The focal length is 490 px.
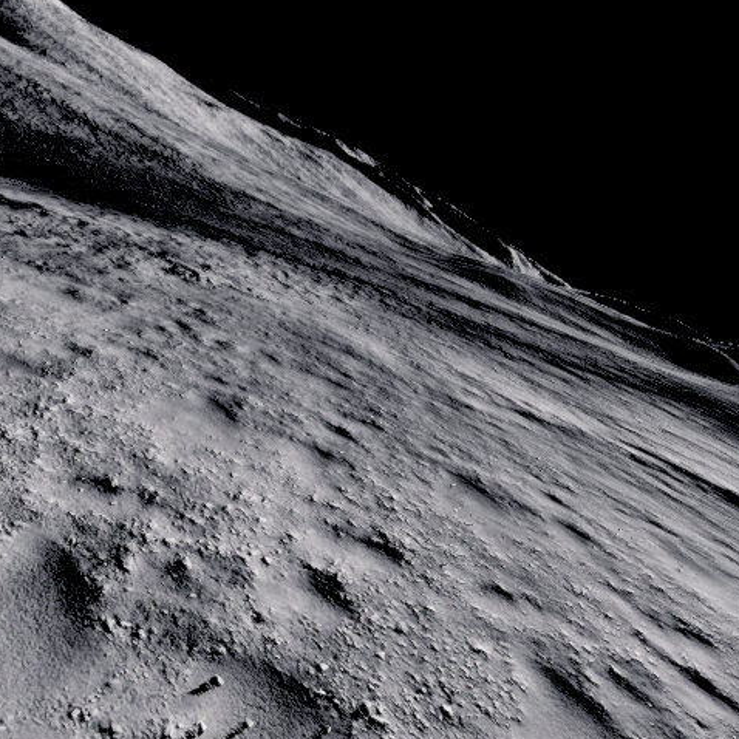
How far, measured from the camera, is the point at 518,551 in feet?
20.3

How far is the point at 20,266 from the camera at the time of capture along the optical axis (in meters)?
12.2

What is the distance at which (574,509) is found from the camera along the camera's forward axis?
28.0 ft

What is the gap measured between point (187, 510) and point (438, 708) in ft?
9.34

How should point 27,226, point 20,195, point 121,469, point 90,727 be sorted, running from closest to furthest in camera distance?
point 90,727 < point 121,469 < point 27,226 < point 20,195

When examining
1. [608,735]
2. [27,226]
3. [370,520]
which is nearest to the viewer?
[608,735]

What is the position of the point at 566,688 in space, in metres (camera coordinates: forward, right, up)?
(3.96, 1.72, -2.79)

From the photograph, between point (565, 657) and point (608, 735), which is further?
point (565, 657)

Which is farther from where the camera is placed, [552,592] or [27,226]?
[27,226]

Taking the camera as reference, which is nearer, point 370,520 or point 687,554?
point 370,520

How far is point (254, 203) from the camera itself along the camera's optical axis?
78547 mm

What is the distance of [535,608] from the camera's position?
5017mm

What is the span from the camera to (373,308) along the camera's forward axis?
29760 millimetres

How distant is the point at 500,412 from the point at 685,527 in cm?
599

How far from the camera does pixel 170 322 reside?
11.7m

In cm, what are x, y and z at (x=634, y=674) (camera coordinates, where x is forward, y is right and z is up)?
(443, 262, -302)

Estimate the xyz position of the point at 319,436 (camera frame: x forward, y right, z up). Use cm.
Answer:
(781, -76, -108)

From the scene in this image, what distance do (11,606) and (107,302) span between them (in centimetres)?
953

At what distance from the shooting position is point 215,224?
4918cm

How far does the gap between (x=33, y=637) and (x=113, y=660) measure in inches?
19.0

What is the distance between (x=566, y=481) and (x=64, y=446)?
8914mm

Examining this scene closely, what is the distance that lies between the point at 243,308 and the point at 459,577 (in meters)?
13.2

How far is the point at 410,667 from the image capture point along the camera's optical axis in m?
3.68
